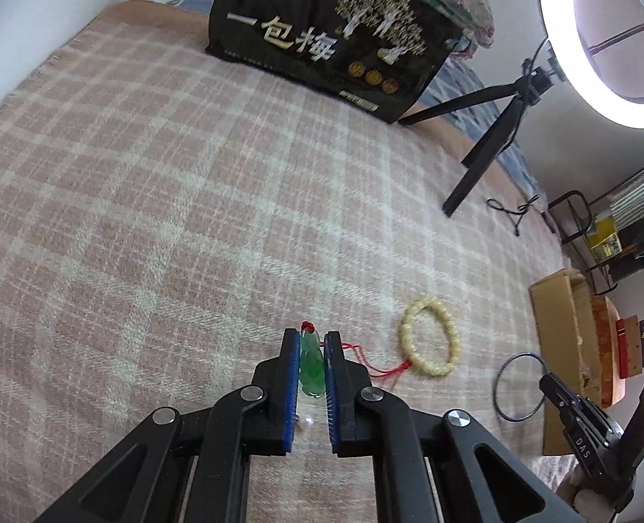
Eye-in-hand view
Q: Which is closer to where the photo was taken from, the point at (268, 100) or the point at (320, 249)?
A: the point at (320, 249)
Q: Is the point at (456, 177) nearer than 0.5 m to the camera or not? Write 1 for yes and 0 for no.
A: 1
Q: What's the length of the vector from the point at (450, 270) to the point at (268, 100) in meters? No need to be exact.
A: 0.23 m
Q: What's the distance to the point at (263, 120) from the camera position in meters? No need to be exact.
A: 0.21 m
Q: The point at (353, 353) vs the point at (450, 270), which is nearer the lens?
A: the point at (353, 353)
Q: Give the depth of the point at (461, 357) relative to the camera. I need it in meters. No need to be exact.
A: 0.21 m
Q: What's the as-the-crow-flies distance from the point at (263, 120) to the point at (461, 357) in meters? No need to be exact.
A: 0.26 m
